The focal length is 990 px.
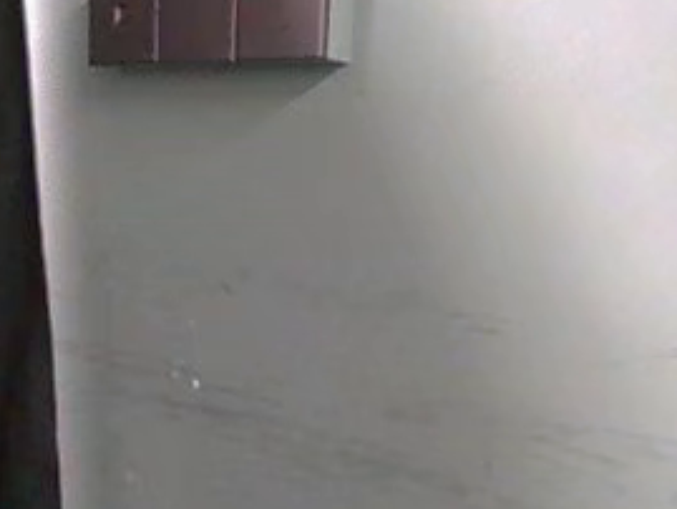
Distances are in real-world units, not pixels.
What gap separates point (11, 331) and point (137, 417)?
0.149 metres

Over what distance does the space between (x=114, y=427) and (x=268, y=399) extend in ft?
0.666

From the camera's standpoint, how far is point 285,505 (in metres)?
0.884

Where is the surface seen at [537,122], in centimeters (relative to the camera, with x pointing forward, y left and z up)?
(74.0, -14.2, 9.3)

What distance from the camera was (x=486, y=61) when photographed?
2.493 feet

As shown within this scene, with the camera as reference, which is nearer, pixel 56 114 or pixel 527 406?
pixel 527 406

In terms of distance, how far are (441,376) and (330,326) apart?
0.110 meters

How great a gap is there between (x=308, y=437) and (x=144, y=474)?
212mm

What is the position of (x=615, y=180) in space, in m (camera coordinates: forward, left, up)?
(0.711, -0.191, 0.049)

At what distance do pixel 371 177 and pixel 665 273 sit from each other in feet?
0.799

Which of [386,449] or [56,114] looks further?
[56,114]

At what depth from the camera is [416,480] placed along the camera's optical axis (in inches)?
31.83

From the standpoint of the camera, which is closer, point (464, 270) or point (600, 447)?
point (600, 447)

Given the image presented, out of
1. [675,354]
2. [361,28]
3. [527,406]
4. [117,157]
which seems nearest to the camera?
[675,354]

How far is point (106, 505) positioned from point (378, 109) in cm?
50.7

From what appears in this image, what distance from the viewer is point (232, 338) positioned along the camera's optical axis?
0.904 meters

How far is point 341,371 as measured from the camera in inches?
33.18

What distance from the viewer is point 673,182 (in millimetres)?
691

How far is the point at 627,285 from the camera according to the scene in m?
0.710

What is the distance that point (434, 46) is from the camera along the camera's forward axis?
782mm

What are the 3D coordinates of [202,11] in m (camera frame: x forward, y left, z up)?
(0.849, 0.114, 0.199)

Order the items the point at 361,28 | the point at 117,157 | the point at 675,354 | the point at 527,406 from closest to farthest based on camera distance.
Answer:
the point at 675,354 < the point at 527,406 < the point at 361,28 < the point at 117,157

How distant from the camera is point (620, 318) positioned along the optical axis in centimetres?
71.4
